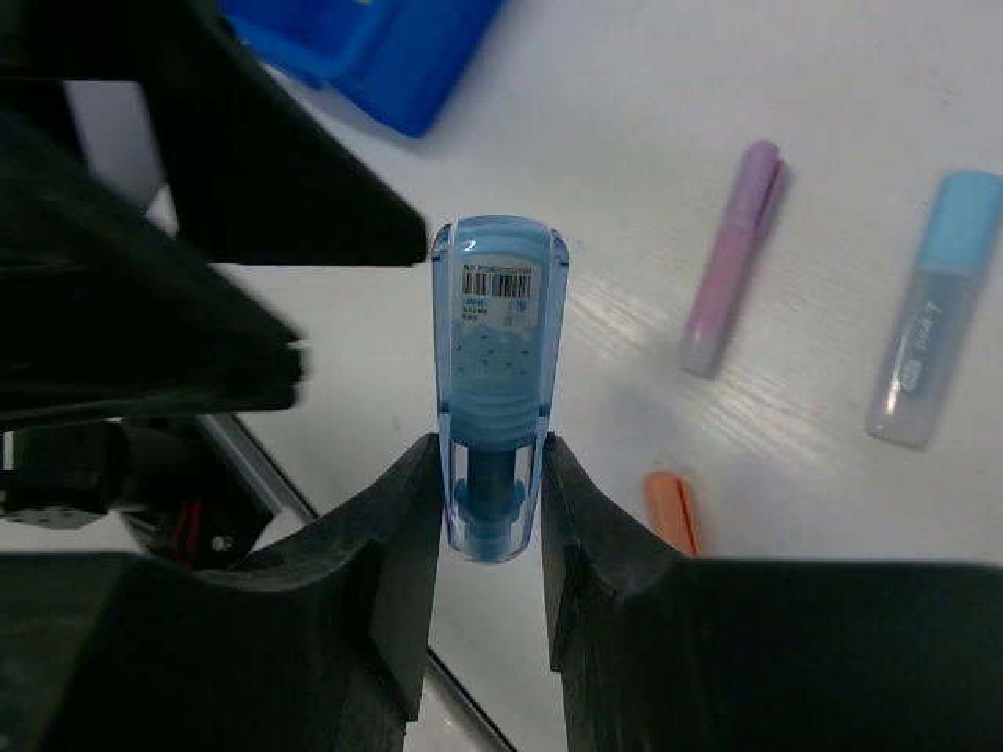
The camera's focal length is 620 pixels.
Q: Is the blue marker @ <499, 267> more than 2.4 inches in width?
A: No
Q: Estimate the purple marker @ <757, 184>'s real width, not how big it looks in the image. Tell me briefly.
A: Width-wise, the purple marker @ <757, 184> comes in at 0.8 inches.
Q: Which of these two is further from the camera: the orange marker @ <669, 497>, the blue marker @ <499, 267>? Use a full sentence.
A: Given the orange marker @ <669, 497> and the blue marker @ <499, 267>, the farther one from the lens is the orange marker.
Q: How big is the purple marker @ <757, 184> along its longest side? Use a full sentence.
A: Measured along its longest side, the purple marker @ <757, 184> is about 4.6 inches.
Q: Estimate depth: the purple marker @ <757, 184>. Use a full sentence.
A: The z-distance from the camera to the purple marker @ <757, 184> is 11.7 inches.
Q: How far would I have to move to get from the orange marker @ <669, 497> to the blue marker @ <499, 267> in a straight line? Use a full sentence.
A: A string stretched from the orange marker @ <669, 497> to the blue marker @ <499, 267> would measure 7.9 inches.
